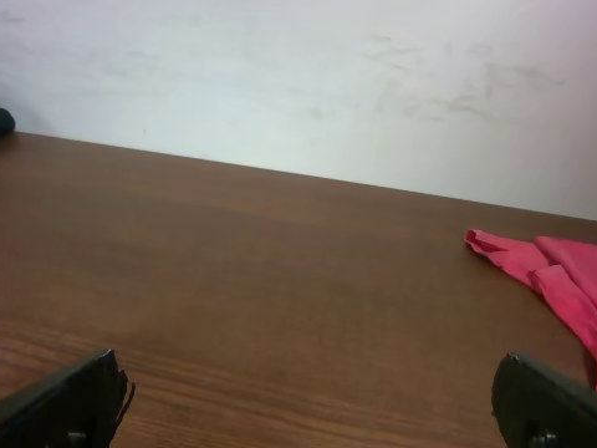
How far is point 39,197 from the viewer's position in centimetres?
49.4

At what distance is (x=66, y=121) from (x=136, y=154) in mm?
138

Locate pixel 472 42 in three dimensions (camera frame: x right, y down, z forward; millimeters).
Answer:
(222, -231, 506)

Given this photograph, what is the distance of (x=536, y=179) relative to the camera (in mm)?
575

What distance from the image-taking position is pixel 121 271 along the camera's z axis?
0.387 meters

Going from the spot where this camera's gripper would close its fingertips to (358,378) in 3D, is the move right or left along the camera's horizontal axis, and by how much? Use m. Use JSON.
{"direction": "right", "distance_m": 0.044}

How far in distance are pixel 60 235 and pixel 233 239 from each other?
0.180 m

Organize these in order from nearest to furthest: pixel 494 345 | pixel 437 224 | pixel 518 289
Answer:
pixel 494 345 < pixel 518 289 < pixel 437 224

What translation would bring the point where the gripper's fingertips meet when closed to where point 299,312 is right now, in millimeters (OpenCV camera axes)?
(-1, 44, 264)

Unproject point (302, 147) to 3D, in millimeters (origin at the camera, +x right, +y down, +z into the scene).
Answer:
(7, -116, 614)

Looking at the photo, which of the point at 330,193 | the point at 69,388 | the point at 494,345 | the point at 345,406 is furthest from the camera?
the point at 330,193

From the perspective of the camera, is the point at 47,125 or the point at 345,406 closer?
the point at 345,406

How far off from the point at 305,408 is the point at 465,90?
45.8cm

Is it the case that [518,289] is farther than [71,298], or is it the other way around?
[518,289]

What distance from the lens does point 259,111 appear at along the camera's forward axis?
598 millimetres

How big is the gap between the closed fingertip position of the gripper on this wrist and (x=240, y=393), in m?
0.210

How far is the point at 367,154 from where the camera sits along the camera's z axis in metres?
0.602

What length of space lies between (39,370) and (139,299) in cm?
9.1

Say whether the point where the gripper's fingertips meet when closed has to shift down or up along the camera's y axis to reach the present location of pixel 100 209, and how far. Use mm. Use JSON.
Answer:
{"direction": "up", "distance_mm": 51}

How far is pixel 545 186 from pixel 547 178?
0.012 meters

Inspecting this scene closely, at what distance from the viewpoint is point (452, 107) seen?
0.549 meters

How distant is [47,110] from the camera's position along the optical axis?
0.653 m

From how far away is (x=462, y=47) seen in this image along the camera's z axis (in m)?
0.512

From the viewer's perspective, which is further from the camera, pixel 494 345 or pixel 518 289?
pixel 518 289

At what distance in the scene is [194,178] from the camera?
0.581 meters

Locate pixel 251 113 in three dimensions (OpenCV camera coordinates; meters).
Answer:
(-0.069, -0.164, 0.601)

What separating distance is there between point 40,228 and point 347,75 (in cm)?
42.0
